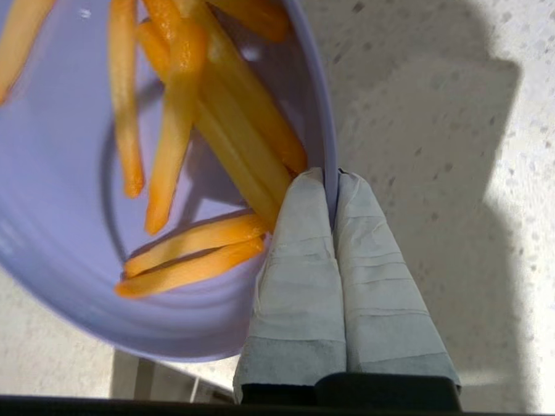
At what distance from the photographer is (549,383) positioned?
189mm

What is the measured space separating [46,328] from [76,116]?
0.484ft

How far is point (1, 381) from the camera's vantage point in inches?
11.07

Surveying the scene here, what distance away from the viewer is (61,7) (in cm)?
16.4

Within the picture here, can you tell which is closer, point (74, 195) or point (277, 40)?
point (277, 40)

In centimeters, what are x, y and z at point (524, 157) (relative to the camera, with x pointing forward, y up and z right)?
(14.8, 1.9, 9.4)

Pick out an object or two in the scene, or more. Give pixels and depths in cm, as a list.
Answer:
- plate [49, 185]: 20.1 cm

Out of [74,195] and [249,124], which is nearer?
[249,124]

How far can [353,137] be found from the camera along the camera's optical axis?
0.161 metres

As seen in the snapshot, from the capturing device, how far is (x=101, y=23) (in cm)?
16.3

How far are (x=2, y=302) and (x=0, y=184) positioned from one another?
94mm

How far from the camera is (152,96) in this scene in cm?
17.1

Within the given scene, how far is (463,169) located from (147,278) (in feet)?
0.488

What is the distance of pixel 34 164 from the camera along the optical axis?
7.80 inches

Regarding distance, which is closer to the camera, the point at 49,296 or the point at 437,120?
the point at 437,120

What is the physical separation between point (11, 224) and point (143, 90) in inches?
3.97

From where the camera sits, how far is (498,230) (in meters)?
0.163

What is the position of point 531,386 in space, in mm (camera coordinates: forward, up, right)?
(193, -89, 126)
